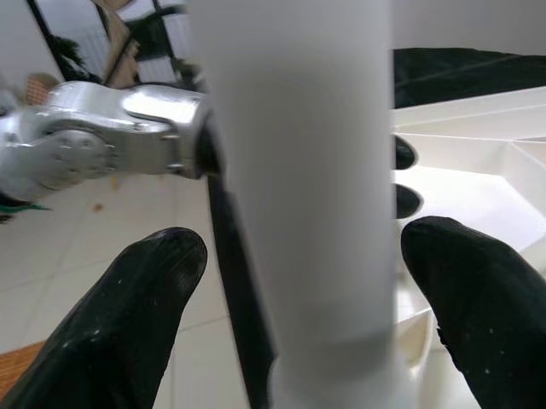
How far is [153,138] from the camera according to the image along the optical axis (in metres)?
0.213

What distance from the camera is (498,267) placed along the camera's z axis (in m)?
0.067

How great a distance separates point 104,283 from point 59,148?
0.184 m

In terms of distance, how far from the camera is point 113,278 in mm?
69

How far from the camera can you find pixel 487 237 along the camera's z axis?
0.080 meters

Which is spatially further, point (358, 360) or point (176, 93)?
point (176, 93)

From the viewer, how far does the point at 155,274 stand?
74mm

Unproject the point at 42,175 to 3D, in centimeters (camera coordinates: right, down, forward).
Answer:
(-15.3, -1.6, 22.8)

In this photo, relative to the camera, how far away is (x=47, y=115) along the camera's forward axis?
0.209 m

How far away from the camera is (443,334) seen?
0.266ft

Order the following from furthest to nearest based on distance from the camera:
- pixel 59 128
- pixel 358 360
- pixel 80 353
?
pixel 59 128 > pixel 358 360 > pixel 80 353

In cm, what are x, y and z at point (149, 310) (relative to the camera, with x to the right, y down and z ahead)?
(-2.5, 2.2, 6.9)

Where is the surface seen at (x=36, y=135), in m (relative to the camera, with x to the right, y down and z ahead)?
(-0.148, -0.041, 0.215)

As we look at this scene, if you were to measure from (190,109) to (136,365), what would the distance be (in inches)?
6.86

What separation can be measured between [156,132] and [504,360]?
0.654 ft

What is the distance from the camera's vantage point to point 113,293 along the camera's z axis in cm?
6.5

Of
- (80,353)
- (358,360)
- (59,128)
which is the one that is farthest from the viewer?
(59,128)

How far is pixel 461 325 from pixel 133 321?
0.218 ft

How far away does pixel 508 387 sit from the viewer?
62 mm

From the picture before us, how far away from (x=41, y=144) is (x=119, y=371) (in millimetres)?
205

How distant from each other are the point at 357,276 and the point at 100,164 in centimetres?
20.3

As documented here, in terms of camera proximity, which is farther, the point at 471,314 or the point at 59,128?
the point at 59,128

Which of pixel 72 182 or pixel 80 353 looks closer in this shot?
pixel 80 353
